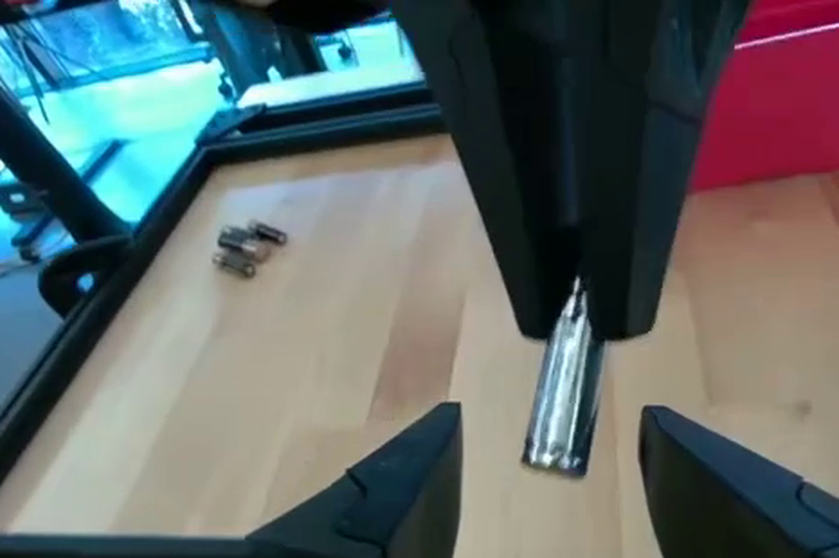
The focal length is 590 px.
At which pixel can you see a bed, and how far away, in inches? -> I don't see any bed in this image.
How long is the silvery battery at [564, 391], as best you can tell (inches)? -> 1.1 in
